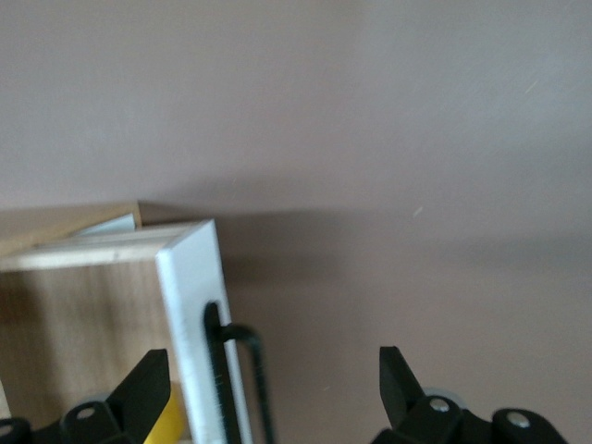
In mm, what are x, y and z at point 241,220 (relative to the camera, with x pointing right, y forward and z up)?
(-62, 395, 3)

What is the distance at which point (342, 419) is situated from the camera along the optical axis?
1.421ft

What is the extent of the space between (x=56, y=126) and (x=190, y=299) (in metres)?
0.30

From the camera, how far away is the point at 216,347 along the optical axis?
0.25 m

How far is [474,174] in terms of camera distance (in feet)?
1.16

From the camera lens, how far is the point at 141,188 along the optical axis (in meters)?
0.40

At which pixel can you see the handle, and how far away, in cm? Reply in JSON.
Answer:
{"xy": [260, 379], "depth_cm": 26.6}

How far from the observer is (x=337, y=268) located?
39.2cm

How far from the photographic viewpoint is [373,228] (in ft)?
1.24

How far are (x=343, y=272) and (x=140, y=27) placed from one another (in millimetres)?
332

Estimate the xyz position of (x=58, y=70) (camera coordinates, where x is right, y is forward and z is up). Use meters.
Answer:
(-0.260, 0.385, 0.166)

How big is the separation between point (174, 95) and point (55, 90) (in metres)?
0.14

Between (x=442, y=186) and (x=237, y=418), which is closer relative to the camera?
(x=237, y=418)

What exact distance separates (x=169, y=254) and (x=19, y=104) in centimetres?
33.7

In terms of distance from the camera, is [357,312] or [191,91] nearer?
[191,91]

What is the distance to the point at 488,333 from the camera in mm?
385

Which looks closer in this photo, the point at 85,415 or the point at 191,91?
the point at 85,415

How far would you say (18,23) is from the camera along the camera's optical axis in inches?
14.93
